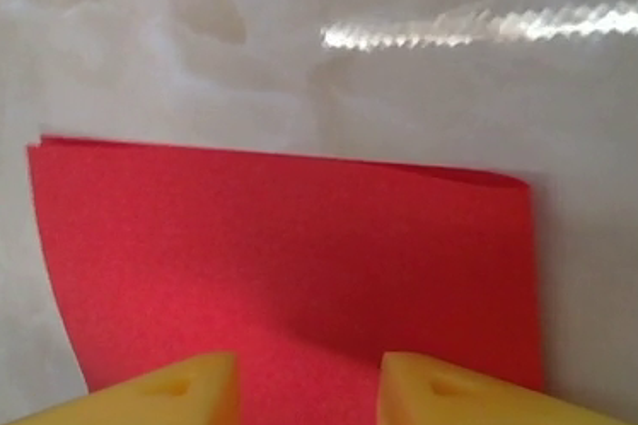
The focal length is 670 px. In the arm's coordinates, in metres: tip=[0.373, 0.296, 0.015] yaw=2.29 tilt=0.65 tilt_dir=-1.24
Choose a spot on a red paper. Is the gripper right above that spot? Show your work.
Red paper: at (311, 267)
Going straight down, the gripper lands at: (333, 367)
Gap right in the picture ≈ -0.003 m
Gap up in the picture ≈ 0.015 m
Picture right, in the arm's axes = (cos(yaw), sin(yaw)) = (cos(2.29), sin(2.29)) = (-0.659, 0.752)
Picture up, in the arm's axes = (-sin(yaw), cos(yaw)) = (-0.752, -0.659)
Move = gap right × picture right + gap up × picture up = -0.003 × (-0.659, 0.752) + 0.015 × (-0.752, -0.659) = (-0.009, -0.012) m
Goal = tip + move = (0.373, 0.296) + (-0.009, -0.012) = (0.364, 0.284) m
Length of the move = √((-0.009)² + (-0.012)²) = 0.015 m
Lined up (within 0.02 m)? 0.015 < 0.02, so yes
